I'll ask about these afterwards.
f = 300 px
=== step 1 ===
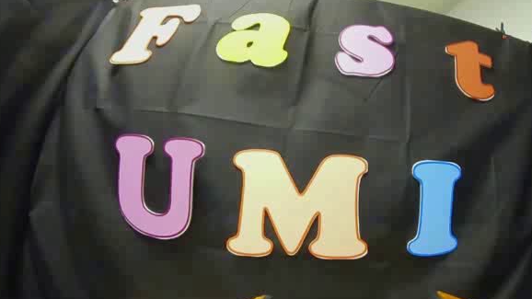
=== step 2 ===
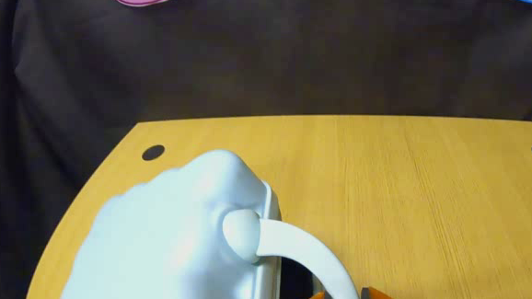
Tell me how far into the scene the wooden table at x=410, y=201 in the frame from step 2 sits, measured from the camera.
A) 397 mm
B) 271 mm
A)

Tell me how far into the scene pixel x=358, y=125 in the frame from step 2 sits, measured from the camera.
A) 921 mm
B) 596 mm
B)

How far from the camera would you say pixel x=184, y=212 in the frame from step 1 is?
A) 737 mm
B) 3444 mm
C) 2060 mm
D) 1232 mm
A)

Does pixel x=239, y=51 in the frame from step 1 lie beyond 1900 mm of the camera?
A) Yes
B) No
B)

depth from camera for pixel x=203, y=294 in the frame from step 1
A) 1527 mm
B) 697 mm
B)

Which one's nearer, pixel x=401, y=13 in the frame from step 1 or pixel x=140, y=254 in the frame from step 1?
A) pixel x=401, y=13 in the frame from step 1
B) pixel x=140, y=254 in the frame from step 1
B)

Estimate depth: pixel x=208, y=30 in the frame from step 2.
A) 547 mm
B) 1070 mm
A)

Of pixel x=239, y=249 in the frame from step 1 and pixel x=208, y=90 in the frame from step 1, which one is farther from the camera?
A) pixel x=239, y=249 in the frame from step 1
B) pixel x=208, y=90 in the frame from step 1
B)

